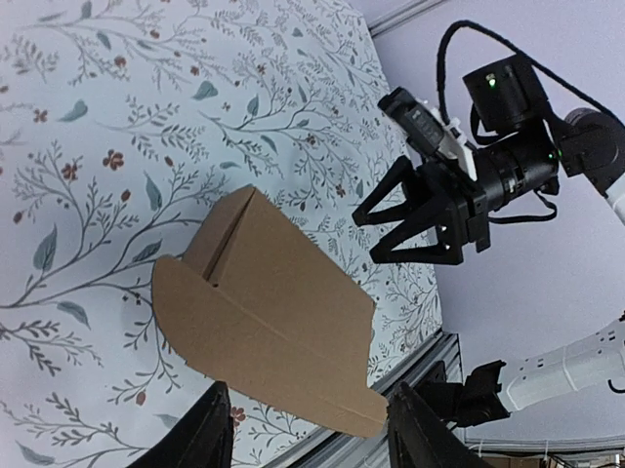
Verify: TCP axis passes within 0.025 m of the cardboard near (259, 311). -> Nope.
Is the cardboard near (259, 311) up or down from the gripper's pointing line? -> Down.
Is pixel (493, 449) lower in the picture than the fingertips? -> Yep.
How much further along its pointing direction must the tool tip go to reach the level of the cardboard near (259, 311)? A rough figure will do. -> 0.10 m.
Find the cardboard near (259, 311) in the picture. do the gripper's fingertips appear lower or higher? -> Lower.
